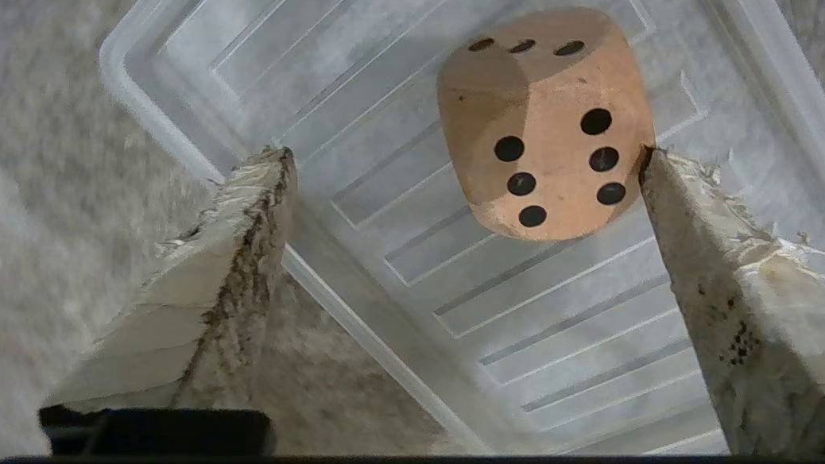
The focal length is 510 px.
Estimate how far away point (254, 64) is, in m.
0.182
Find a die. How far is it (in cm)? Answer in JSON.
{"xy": [540, 90], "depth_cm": 10.8}
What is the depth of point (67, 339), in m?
0.272
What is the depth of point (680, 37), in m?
0.150
